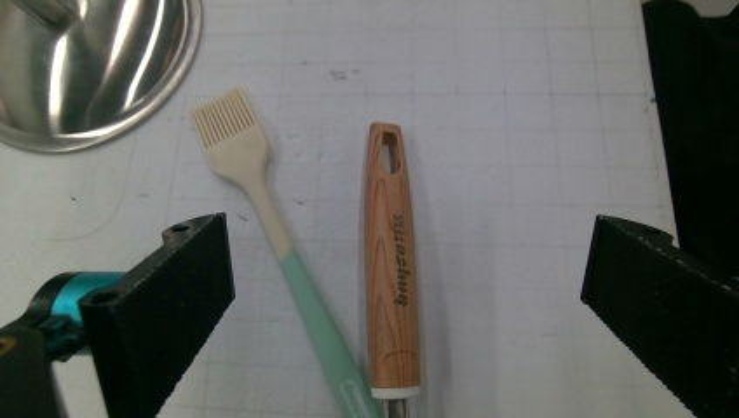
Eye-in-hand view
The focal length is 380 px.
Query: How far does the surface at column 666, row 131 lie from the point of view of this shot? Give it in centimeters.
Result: 28.6 centimeters
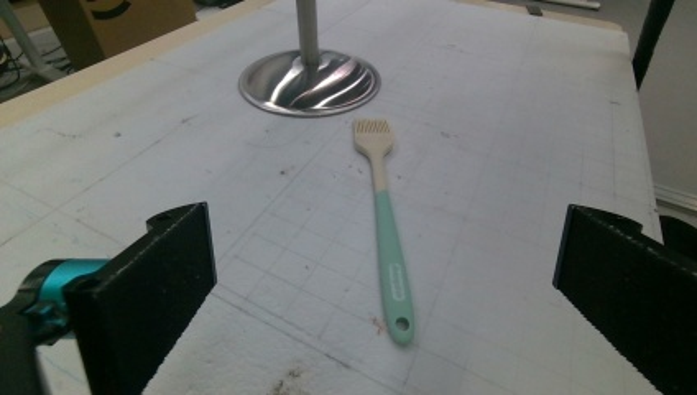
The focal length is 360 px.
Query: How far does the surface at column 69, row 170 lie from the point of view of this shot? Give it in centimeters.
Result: 27.0 centimeters
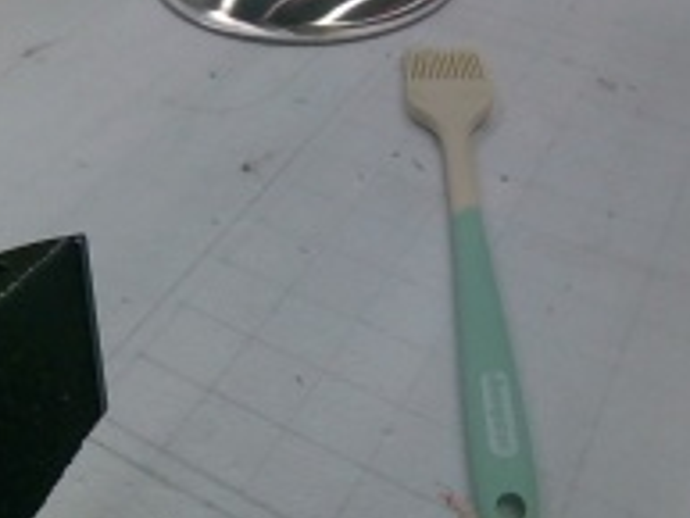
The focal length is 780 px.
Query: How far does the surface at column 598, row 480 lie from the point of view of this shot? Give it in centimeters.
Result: 19.0 centimeters
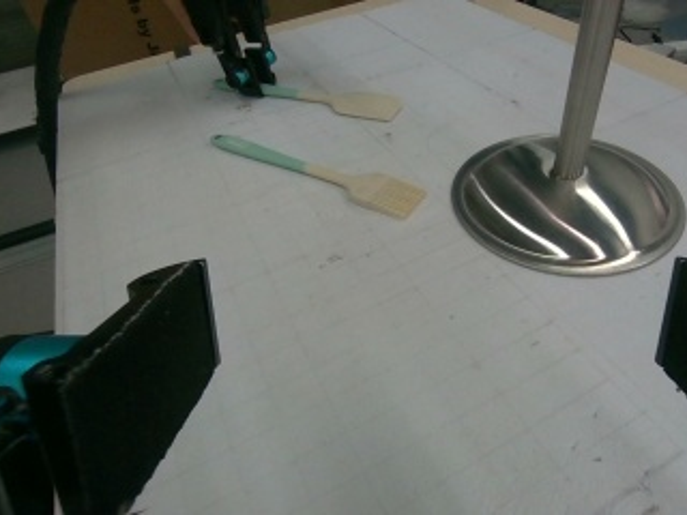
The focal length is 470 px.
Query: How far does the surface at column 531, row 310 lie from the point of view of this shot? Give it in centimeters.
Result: 24.1 centimeters
